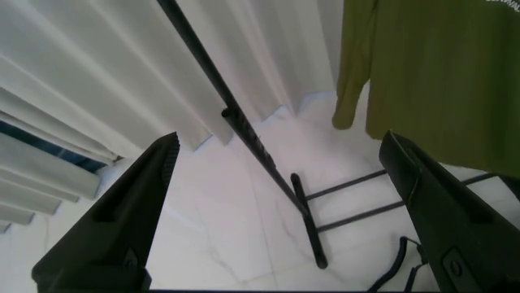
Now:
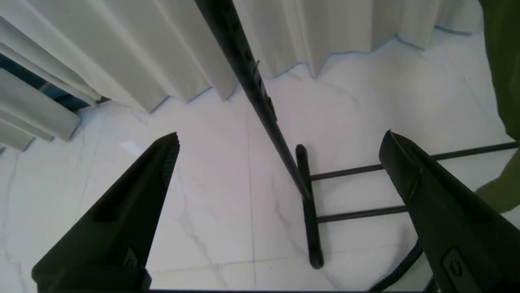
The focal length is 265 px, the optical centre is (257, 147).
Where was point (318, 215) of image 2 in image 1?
[316, 226]
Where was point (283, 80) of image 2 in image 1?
[271, 121]
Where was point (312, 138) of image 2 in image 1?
[303, 166]
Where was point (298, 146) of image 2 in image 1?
[292, 174]
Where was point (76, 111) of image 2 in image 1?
[95, 172]
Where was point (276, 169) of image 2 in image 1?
[278, 195]
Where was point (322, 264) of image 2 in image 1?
[326, 265]
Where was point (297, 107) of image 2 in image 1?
[286, 141]
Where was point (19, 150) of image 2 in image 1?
[48, 214]
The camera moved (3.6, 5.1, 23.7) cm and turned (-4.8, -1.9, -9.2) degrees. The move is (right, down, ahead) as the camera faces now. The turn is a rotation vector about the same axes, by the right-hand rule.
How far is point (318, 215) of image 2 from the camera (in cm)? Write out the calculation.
In image 1: (316, 226)
Lens distortion: small
Corrected for the turn = (316, 226) rotated by (4.8, 1.9, 9.2) degrees = (312, 212)
Parallax in x = 312 − 318 = -6 px, too small to triangulate
Depth by eye ≈ 83.9 cm
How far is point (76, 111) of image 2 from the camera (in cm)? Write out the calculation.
In image 1: (95, 172)
Lens distortion: small
Corrected for the turn = (95, 172) rotated by (4.8, 1.9, 9.2) degrees = (107, 125)
Parallax in x = 107 − 76 = 31 px
Pixels from centre = 107 − 257 = -150 px
Depth = (focal length × move right − pixels from centre × move ahead) ÷ parallax = (265 × 3.6 − (-150) × 23.7) ÷ 31 = (954 − (-3555)) ÷ 31 = 4509 ÷ 31 = 145.5 cm
